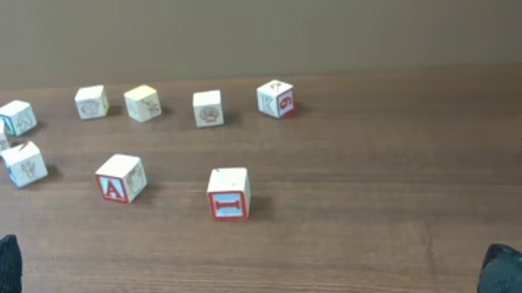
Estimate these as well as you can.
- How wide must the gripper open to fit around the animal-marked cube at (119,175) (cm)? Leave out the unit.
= 4.0
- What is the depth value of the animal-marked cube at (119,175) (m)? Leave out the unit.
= 0.407
